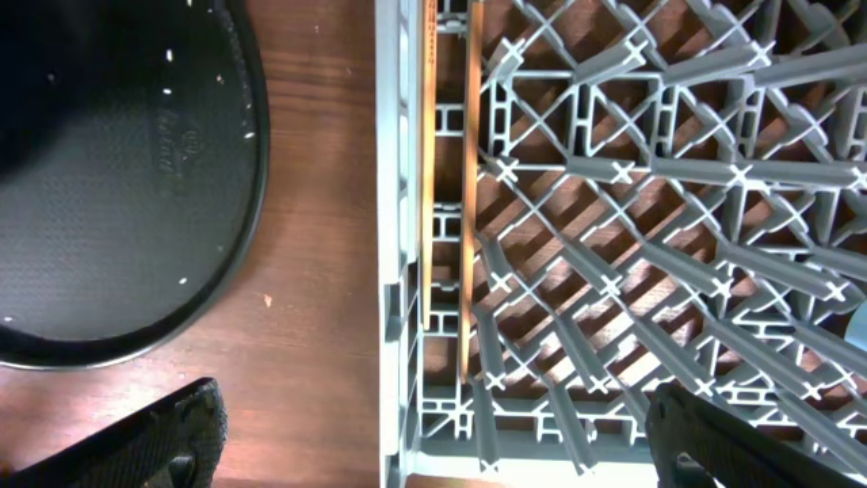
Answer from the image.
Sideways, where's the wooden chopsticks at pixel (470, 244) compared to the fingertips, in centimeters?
2.6 cm to the right
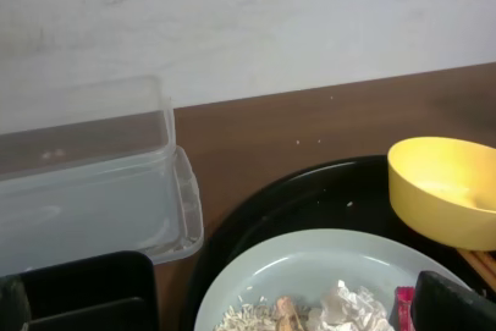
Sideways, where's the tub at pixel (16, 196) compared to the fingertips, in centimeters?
14.9 cm to the left
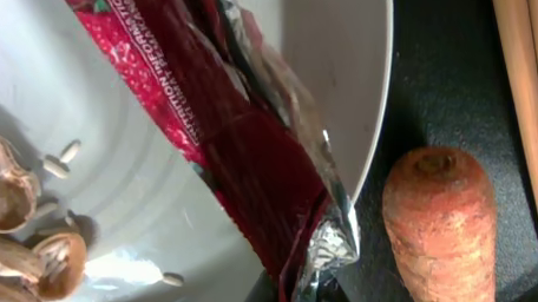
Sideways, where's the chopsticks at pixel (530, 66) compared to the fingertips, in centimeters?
6.4 cm to the right
